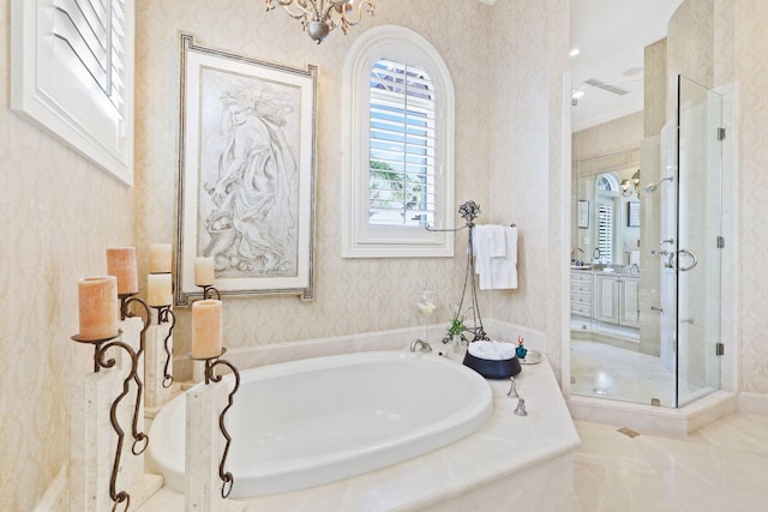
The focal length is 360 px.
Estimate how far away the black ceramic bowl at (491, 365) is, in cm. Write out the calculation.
Endpoints: (463, 363), (521, 369)
Real size ≈ 32.6 cm
Apparent size = √((521 − 463)² + (369 − 363)²) = 58 px
Distance = focal length × real size ÷ apparent size = 360 × 32.6 ÷ 58 = 202.3 cm
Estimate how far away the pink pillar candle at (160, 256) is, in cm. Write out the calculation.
Endpoints: (160, 243), (160, 273)
Real size ≈ 14.5 cm
Apparent size = 273 − 243 = 30 px
Distance = focal length × real size ÷ apparent size = 360 × 14.5 ÷ 30 = 174.0 cm
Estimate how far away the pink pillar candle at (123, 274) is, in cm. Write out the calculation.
Endpoints: (120, 247), (123, 296)
Real size ≈ 14.5 cm
Apparent size = √((123 − 120)² + (296 − 247)²) = 49 px
Distance = focal length × real size ÷ apparent size = 360 × 14.5 ÷ 49 = 106.5 cm
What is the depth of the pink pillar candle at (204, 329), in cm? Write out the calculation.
Endpoints: (207, 299), (206, 359)
Real size ≈ 15.2 cm
Apparent size = √((207 − 206)² + (359 − 299)²) = 60 px
Distance = focal length × real size ÷ apparent size = 360 × 15.2 ÷ 60 = 91.2 cm
